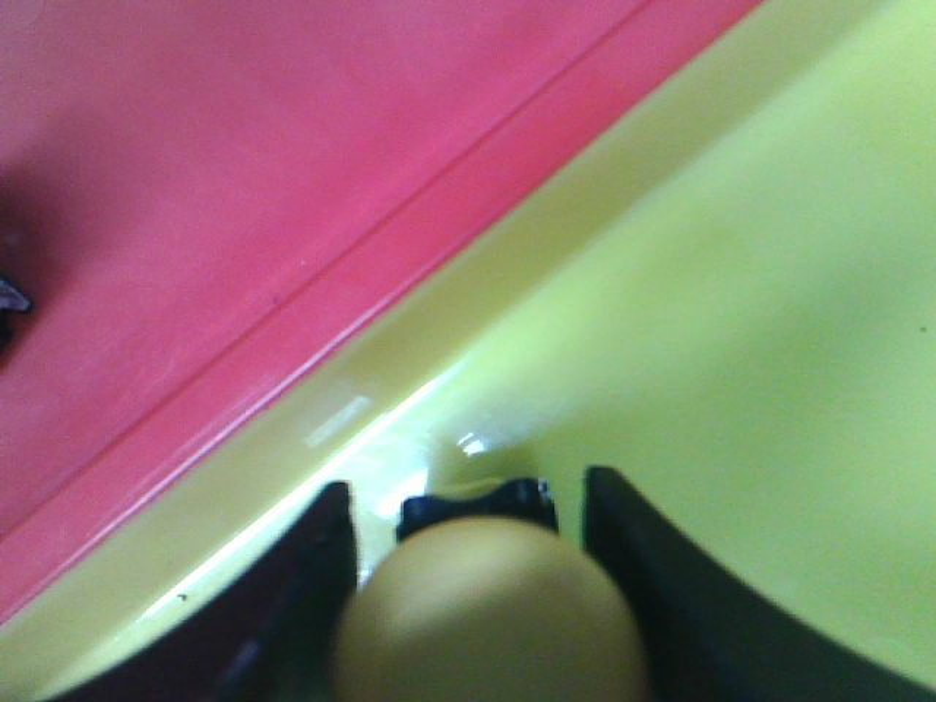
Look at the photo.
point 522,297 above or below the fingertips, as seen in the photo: Above.
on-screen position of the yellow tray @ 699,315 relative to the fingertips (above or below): Above.
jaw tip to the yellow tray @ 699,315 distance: 7.3 centimetres.
